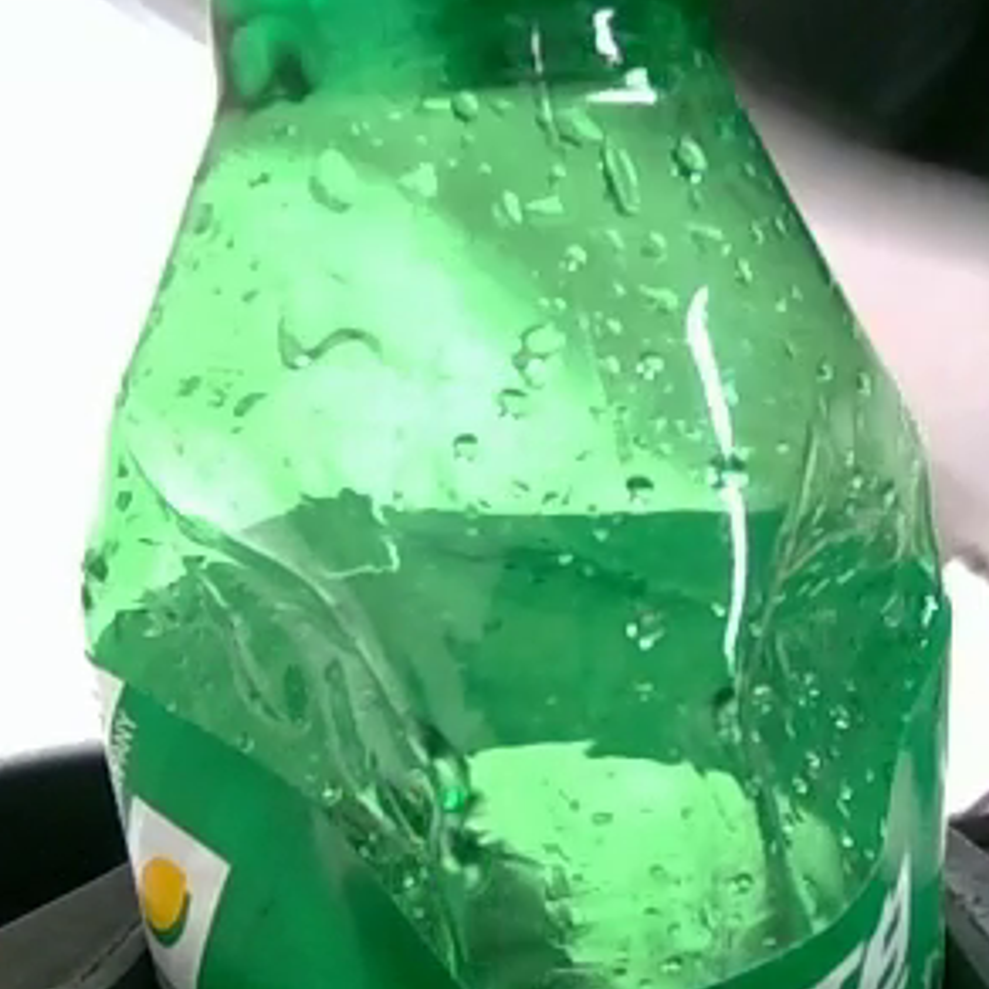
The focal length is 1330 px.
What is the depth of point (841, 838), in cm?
7.6
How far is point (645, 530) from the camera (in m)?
0.07
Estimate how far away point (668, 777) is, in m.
0.07
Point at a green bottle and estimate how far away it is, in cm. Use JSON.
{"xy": [526, 672], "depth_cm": 6.8}
